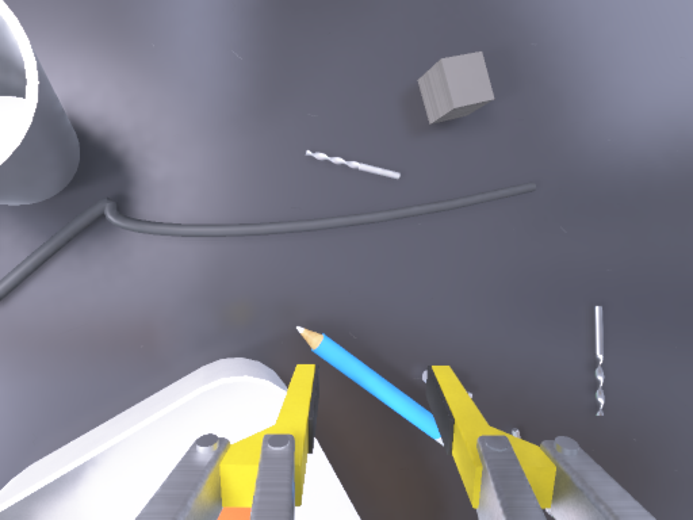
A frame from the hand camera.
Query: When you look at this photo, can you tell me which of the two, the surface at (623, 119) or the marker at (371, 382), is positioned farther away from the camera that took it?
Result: The surface at (623, 119)
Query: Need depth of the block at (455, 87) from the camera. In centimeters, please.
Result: 24.1 cm
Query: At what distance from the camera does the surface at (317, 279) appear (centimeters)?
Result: 24.4 cm
